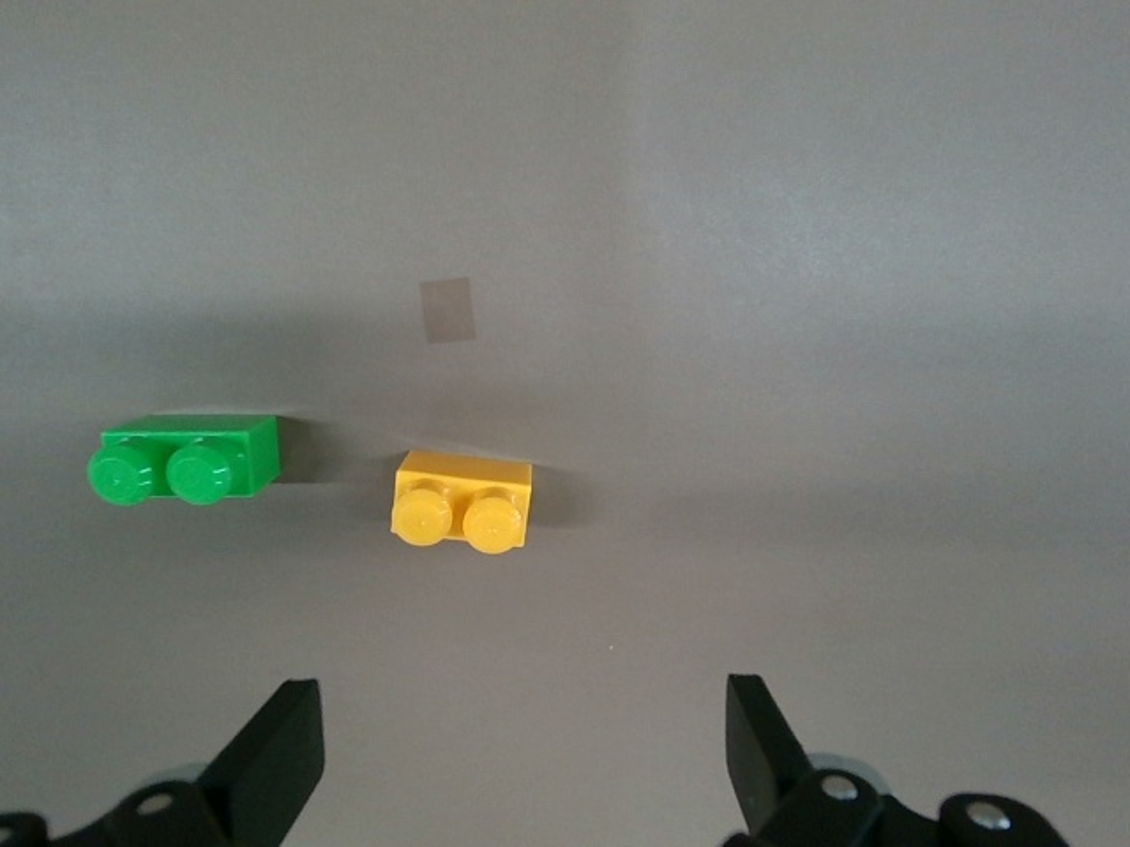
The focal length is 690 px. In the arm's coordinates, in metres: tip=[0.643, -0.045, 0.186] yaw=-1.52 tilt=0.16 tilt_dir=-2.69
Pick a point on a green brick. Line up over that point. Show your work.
Green brick: at (202, 459)
Where the gripper would land: (526, 486)
Offset right in the picture ≈ -0.134 m
Offset up in the picture ≈ 0.025 m
Picture right, in the arm's axes = (cos(yaw), sin(yaw)) = (cos(-1.52), sin(-1.52)) = (0.051, -0.999)
Picture up, in the arm's axes = (-sin(yaw), cos(yaw)) = (0.999, 0.051)
Move = offset right × picture right + offset up × picture up = -0.134 × (0.051, -0.999) + 0.025 × (0.999, 0.051) = (0.018, 0.135) m
Goal = tip + move = (0.643, -0.045) + (0.018, 0.135) = (0.661, 0.090) m
Distance to move = √(0.018² + 0.135²) = 0.136 m
Already lined up (within 0.02 m)? 0.136 ≥ 0.02, so no
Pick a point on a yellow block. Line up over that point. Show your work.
Yellow block: at (465, 498)
Where the gripper would land: (526, 486)
Offset right in the picture ≈ -0.028 m
Offset up in the picture ≈ -0.003 m
Picture right, in the arm's axes = (cos(yaw), sin(yaw)) = (cos(-1.52), sin(-1.52)) = (0.051, -0.999)
Picture up, in the arm's axes = (-sin(yaw), cos(yaw)) = (0.999, 0.051)
Move = offset right × picture right + offset up × picture up = -0.028 × (0.051, -0.999) + (-0.003) × (0.999, 0.051) = (-0.004, 0.028) m
Goal = tip + move = (0.643, -0.045) + (-0.004, 0.028) = (0.639, -0.017) m
Distance to move = √((-0.004)² + 0.028²) = 0.028 m
Already lined up (within 0.02 m)? 0.028 ≥ 0.02, so no
